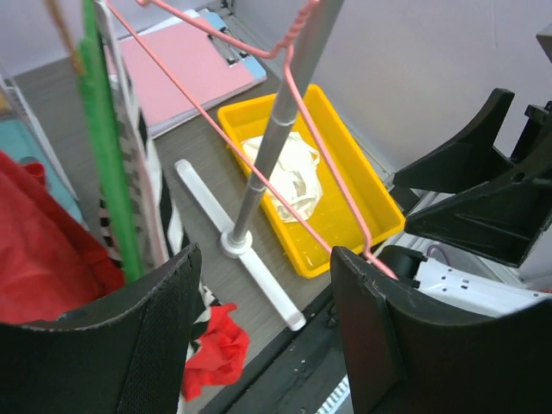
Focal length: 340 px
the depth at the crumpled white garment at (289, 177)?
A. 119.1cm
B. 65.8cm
B.
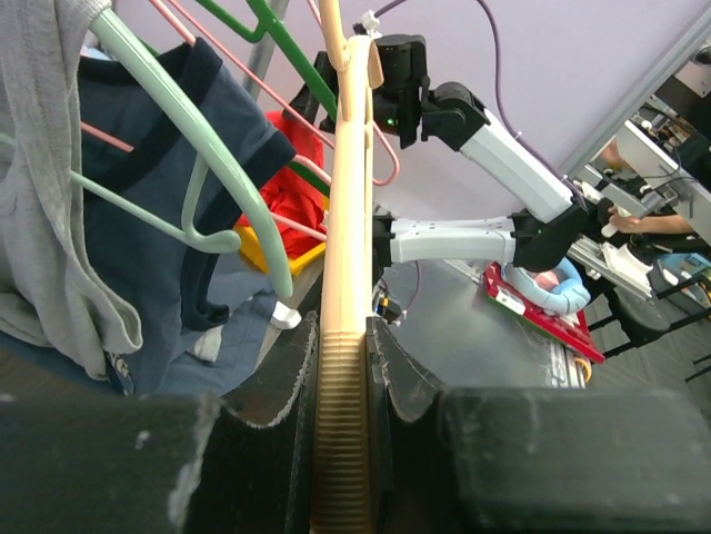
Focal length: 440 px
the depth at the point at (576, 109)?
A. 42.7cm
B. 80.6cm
B.
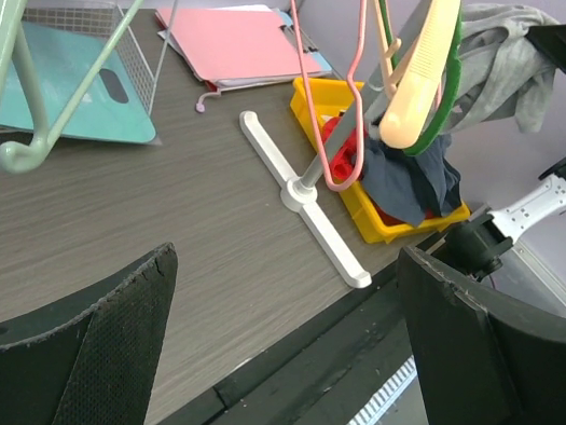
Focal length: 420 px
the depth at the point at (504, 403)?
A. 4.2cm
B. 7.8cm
B.
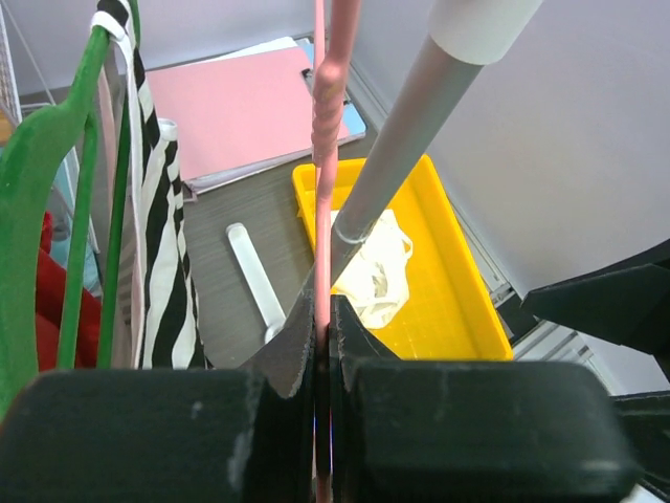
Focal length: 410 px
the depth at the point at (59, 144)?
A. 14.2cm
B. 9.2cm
A.
